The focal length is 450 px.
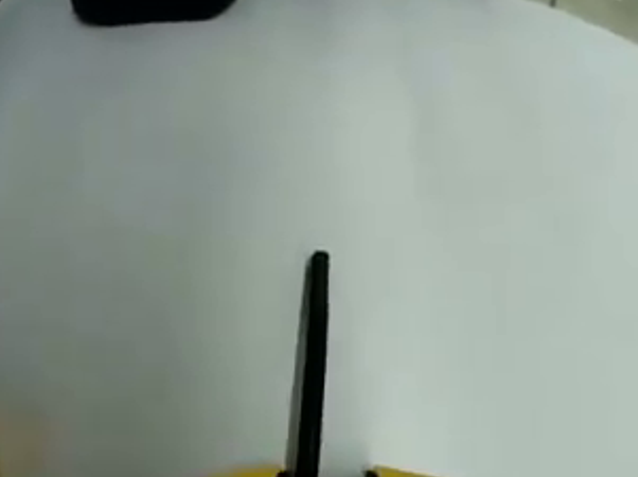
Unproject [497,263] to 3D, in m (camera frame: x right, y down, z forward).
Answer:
(0.070, 0.010, 0.167)

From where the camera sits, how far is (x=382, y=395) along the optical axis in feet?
0.450

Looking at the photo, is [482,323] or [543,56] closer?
[482,323]

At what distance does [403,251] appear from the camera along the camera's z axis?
164mm

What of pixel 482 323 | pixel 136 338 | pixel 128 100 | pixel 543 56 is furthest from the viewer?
pixel 543 56

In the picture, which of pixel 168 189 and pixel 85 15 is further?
pixel 85 15

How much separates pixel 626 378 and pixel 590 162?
0.380 feet

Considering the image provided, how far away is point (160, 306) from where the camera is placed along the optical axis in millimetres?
141

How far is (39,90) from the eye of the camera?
179mm

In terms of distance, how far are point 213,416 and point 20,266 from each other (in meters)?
0.090

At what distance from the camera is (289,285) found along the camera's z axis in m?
0.151

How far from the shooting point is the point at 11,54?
0.191 m

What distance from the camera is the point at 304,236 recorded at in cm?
16.1

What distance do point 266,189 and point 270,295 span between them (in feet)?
0.140

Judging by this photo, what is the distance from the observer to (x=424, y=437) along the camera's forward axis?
132 mm

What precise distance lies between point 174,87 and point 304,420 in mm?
150

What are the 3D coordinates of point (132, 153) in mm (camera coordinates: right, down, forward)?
(-75, -35, 168)
